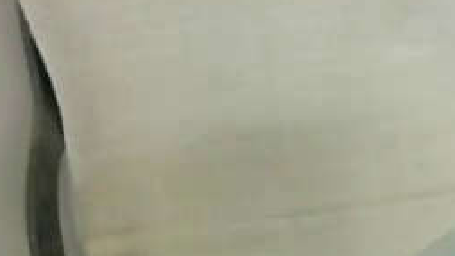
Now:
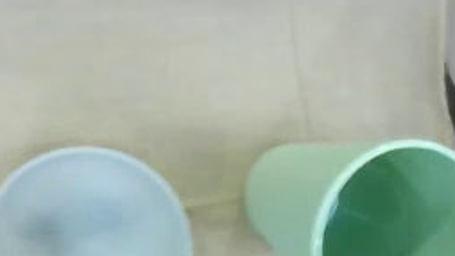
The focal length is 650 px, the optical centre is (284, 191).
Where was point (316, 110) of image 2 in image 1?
out of view
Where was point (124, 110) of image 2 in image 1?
out of view
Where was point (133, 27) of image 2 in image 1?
out of view
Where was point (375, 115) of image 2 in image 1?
out of view
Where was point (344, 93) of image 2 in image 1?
out of view
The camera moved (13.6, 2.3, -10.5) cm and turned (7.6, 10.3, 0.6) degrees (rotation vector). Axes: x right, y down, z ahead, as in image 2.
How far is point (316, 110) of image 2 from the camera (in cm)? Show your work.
Match in image 1: out of view, so can't triangulate
Depth by eye ≈ 41.9 cm
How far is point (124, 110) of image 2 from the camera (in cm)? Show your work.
Match in image 1: out of view, so can't triangulate
Depth by eye ≈ 37.3 cm
